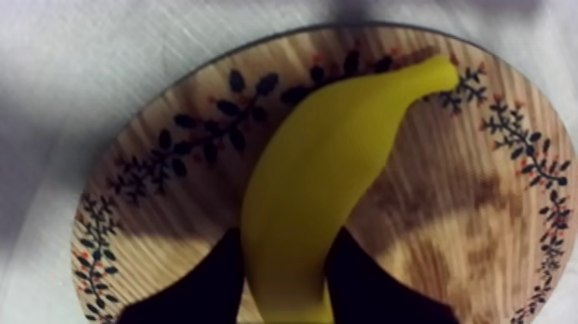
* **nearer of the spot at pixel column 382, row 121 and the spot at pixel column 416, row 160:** The spot at pixel column 382, row 121
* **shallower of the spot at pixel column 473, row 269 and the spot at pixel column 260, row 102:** The spot at pixel column 260, row 102
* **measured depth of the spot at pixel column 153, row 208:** 123 mm
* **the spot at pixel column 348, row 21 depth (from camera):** 105 mm
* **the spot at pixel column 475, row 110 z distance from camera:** 115 mm
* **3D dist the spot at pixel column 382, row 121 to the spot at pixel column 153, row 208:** 92 mm
